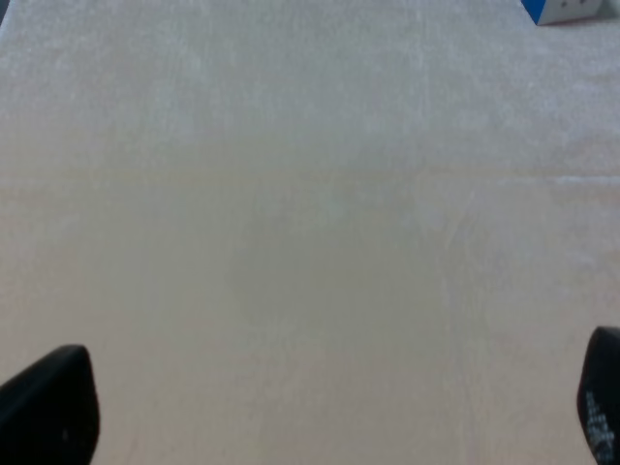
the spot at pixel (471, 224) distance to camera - 39.5 cm
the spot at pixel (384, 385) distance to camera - 32.6 cm
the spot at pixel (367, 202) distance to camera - 40.6 cm
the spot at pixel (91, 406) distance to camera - 10.1 cm
